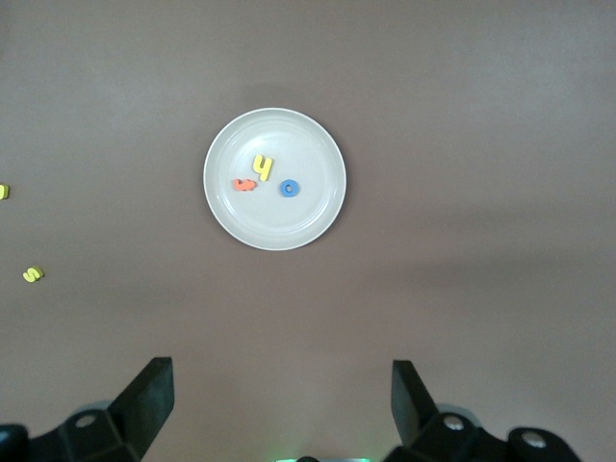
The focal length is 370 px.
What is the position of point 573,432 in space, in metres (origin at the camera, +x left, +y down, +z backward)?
(-0.454, 0.346, -0.638)

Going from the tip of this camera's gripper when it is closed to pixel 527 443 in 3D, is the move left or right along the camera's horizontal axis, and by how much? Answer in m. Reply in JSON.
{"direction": "right", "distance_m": 0.066}

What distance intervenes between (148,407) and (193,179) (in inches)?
17.91

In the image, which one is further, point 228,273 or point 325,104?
point 228,273

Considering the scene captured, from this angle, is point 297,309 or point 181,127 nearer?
point 181,127

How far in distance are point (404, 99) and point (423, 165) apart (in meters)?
0.095

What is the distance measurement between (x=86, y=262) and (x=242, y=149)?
1.014 ft

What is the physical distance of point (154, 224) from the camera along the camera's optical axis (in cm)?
56.4

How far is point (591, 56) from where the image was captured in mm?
492

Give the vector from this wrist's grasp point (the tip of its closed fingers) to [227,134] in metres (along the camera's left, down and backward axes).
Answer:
(0.103, -0.194, -0.346)

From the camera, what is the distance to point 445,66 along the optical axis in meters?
0.500

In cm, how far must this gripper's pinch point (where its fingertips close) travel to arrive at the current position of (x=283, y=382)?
50.3

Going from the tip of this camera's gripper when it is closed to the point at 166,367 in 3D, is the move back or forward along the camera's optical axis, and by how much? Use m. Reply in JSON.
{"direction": "back", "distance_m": 0.020}

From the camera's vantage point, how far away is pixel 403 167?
0.534 meters

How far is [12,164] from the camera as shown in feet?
1.789

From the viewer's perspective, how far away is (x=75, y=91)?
518mm

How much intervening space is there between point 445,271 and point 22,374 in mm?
728

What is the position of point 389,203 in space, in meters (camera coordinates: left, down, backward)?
(-0.116, -0.043, -0.547)

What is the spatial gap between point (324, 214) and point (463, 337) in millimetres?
305

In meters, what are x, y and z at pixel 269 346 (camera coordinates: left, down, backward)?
(0.066, 0.188, -0.611)

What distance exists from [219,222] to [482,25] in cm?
44.3

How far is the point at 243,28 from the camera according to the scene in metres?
0.494

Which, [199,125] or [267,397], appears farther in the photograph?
[267,397]

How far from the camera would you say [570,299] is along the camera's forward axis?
578mm

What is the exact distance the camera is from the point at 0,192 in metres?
0.548
